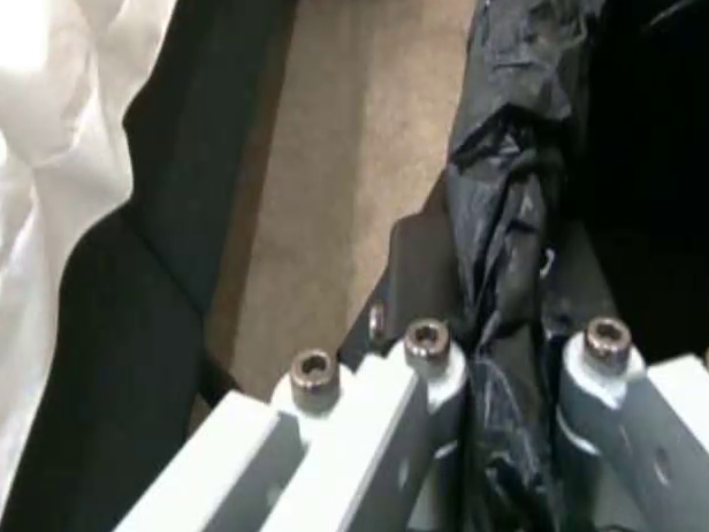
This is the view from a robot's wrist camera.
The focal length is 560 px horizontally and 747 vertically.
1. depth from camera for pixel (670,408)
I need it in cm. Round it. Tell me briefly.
The z-distance from the camera to pixel (670,408) is 7 centimetres.
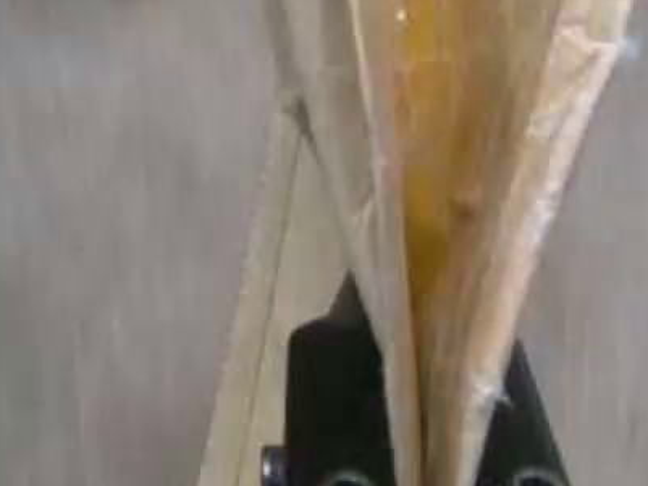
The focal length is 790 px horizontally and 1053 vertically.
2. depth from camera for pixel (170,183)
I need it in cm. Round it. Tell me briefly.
The z-distance from the camera to pixel (170,183) is 42 centimetres.
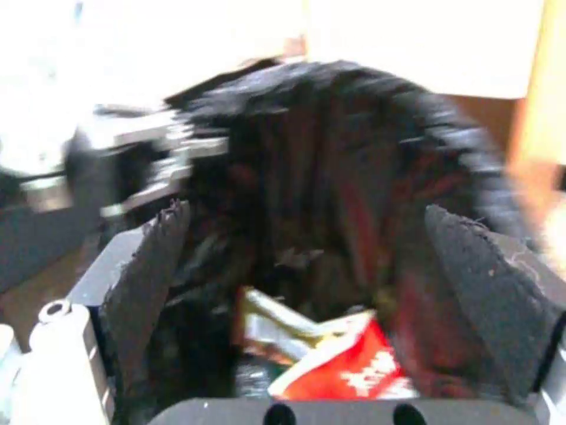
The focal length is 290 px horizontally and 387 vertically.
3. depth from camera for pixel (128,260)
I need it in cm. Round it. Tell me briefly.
The z-distance from the camera to pixel (128,260) is 8 centimetres.
